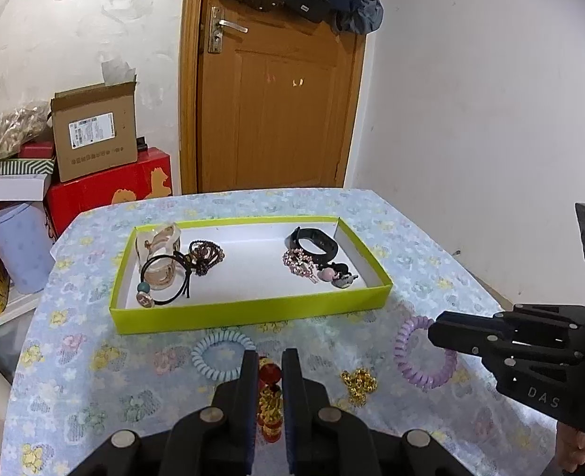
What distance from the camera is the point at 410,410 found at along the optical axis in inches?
7.70

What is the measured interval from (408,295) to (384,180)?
1.287m

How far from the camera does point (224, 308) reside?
0.779ft

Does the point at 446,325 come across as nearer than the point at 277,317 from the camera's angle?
Yes

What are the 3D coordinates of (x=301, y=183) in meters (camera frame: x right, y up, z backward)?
(0.049, 0.271, -1.427)

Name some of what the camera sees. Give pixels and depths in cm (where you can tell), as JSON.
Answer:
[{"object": "blue spiral tie", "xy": [221, 355]}, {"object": "cardboard carton", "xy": [94, 133], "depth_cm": 62.4}, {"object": "gold chain", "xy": [360, 383]}, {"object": "wooden door", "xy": [273, 81], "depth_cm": 104.6}, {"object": "lime-green box", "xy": [245, 309], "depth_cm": 24.5}, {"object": "black band", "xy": [313, 241]}]

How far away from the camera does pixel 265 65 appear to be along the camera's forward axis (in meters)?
0.987

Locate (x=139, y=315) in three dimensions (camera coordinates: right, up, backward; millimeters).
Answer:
(-131, -63, -217)

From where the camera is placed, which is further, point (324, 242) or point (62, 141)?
point (62, 141)

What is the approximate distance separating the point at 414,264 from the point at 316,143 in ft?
3.594

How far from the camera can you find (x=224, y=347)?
0.233 m

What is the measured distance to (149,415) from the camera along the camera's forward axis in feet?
0.538

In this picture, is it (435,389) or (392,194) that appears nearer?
(435,389)

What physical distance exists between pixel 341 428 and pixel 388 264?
341 mm

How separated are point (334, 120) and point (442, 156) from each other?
1.794ft

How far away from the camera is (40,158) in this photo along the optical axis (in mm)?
506

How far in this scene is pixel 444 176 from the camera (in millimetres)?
1211

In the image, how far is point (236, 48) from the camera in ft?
2.875
